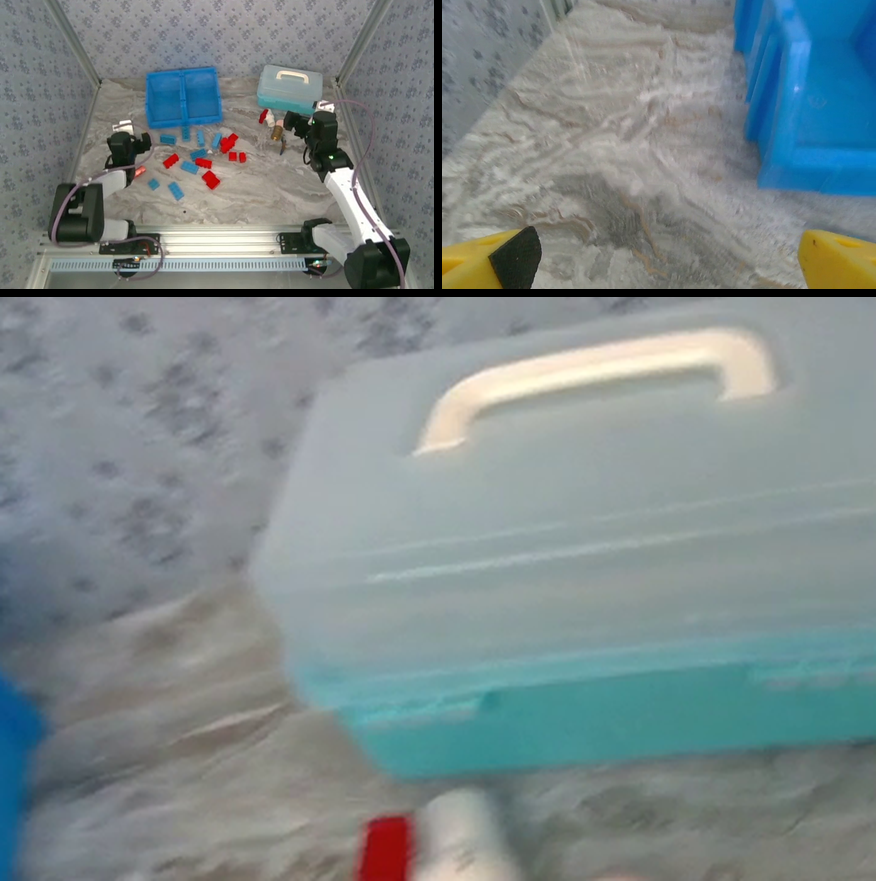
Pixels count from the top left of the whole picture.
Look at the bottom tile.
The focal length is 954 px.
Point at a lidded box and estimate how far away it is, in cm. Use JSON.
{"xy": [624, 550], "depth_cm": 31.2}
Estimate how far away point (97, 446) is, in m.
0.495
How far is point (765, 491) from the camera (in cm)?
30.8
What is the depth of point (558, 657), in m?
0.342
